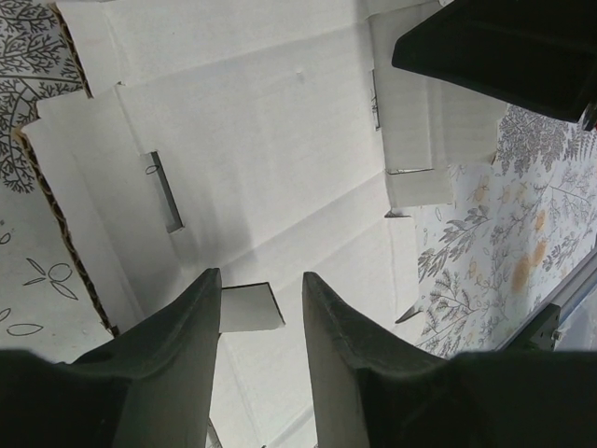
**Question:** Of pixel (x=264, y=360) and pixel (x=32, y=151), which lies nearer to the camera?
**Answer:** pixel (x=32, y=151)

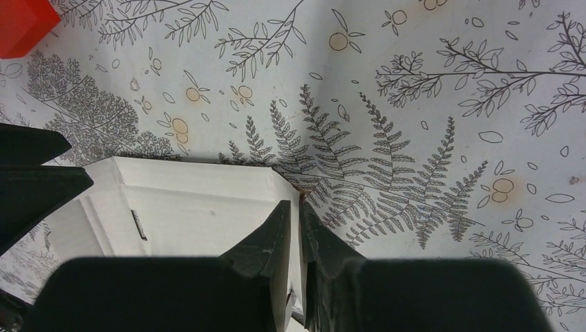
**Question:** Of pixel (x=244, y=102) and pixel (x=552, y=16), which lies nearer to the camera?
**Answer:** pixel (x=552, y=16)

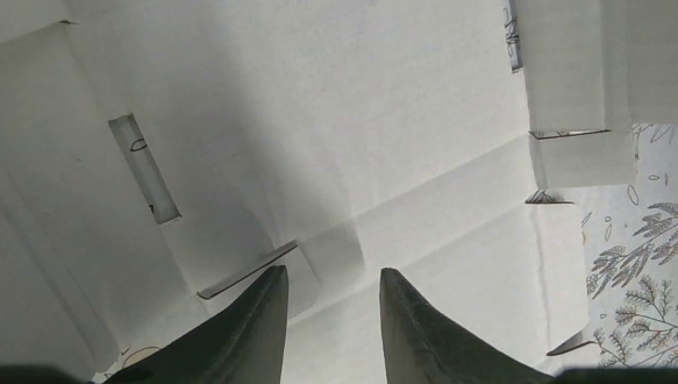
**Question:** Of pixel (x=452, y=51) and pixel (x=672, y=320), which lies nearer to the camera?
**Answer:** pixel (x=452, y=51)

